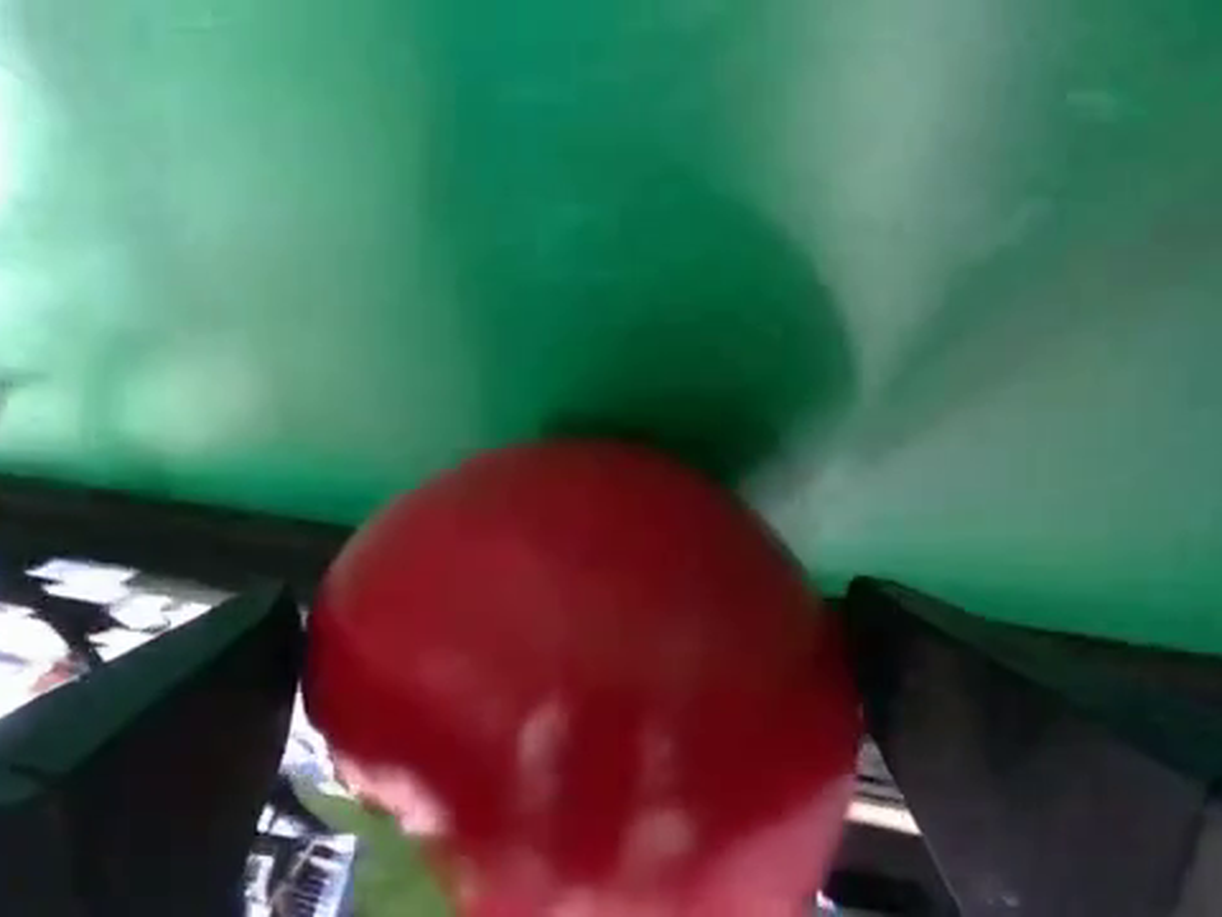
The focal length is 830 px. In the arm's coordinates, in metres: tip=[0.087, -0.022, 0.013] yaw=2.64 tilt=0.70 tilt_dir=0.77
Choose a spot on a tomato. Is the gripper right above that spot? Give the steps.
Tomato: at (571, 676)
Going straight down, the gripper lands at: (619, 426)
Error right in the image ≈ 0.000 m
Error up in the image ≈ 0.021 m, ignoring height (the point only appears below the landing spot because of the viewpoint)
Image right, in the arm's axes = (cos(yaw), sin(yaw)) = (cos(2.64), sin(2.64)) = (-0.877, 0.481)
Image up, in the arm's axes = (-sin(yaw), cos(yaw)) = (-0.481, -0.877)
Move = error right × image right + error up × image up = 0.000 × (-0.877, 0.481) + 0.021 × (-0.481, -0.877) = (-0.010, -0.018) m
Target = tip + move = (0.087, -0.022) + (-0.010, -0.018) = (0.077, -0.040) m
Length of the move = √((-0.010)² + (-0.018)²) = 0.021 m
Lined up (within 0.02 m)? 0.021 ≥ 0.02, so no
